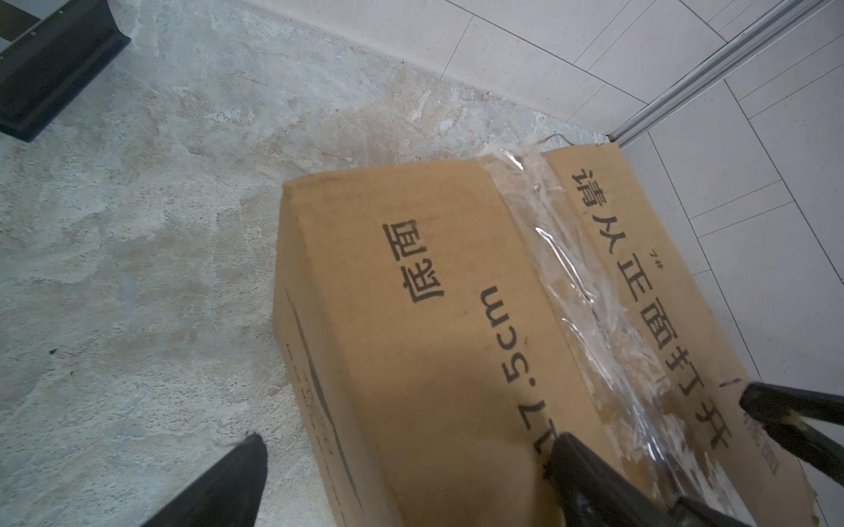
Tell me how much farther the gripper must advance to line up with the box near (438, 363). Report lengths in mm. About 5 mm
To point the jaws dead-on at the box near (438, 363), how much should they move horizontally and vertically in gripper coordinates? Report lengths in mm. 9 mm to the right and 29 mm up
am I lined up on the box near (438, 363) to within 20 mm No
